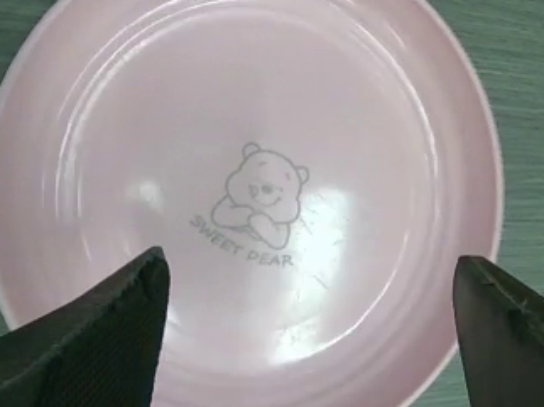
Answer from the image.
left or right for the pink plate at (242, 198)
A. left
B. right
A. left

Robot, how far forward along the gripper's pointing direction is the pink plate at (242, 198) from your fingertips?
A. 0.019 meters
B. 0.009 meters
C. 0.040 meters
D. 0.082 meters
D. 0.082 meters

